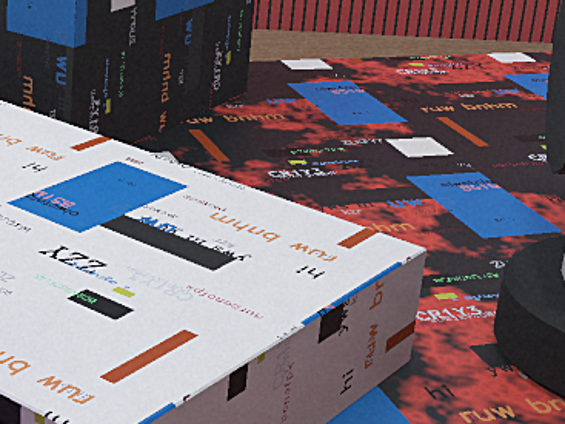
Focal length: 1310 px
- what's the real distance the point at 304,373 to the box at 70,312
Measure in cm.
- 9.0 cm
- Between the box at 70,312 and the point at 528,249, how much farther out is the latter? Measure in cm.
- 14.4 cm
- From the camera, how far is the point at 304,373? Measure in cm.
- 49.2 cm
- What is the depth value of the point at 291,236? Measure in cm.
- 55.1 cm
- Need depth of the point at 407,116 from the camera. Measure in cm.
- 88.6 cm
